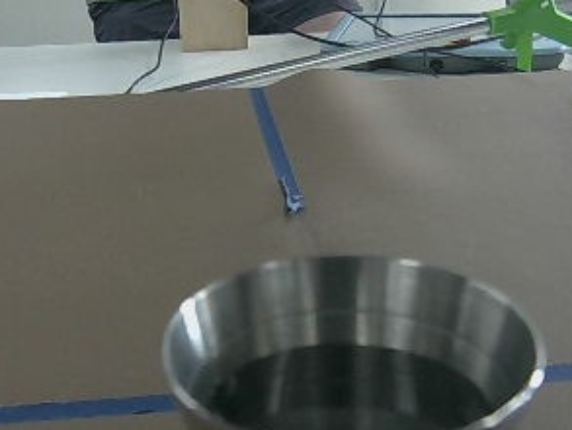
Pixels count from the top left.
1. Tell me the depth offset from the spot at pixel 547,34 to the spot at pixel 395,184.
-20.2 inches.
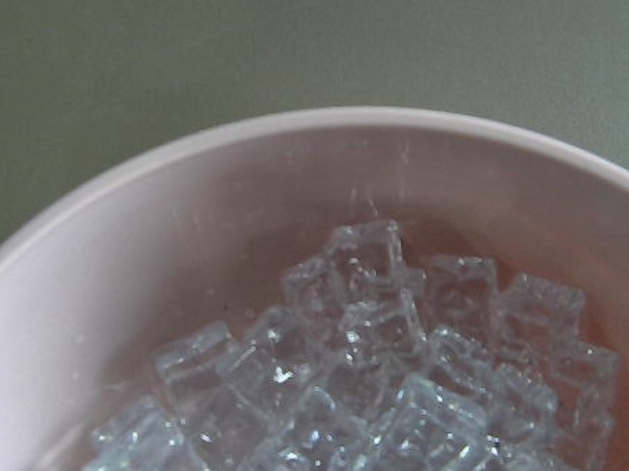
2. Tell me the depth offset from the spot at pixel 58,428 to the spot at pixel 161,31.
1.8 inches.
